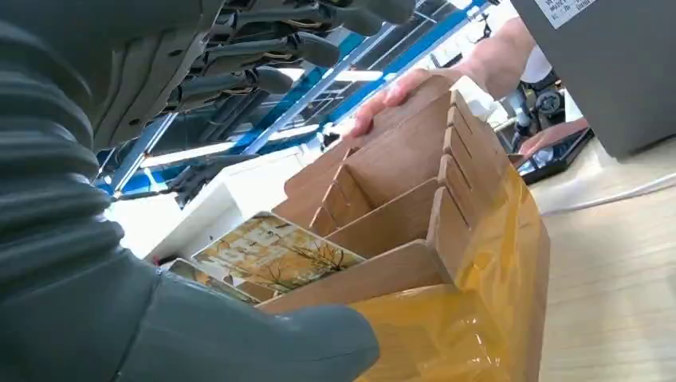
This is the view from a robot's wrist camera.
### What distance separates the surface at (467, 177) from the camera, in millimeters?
I'd estimate 169 mm.

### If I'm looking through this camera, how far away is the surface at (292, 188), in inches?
That's 12.2 in.

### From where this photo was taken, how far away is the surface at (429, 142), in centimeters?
I'd say 23.6 cm.

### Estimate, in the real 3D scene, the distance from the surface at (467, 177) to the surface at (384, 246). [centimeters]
Just about 5.4 cm.

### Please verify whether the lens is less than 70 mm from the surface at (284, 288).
No.

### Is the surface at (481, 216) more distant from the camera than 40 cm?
No.

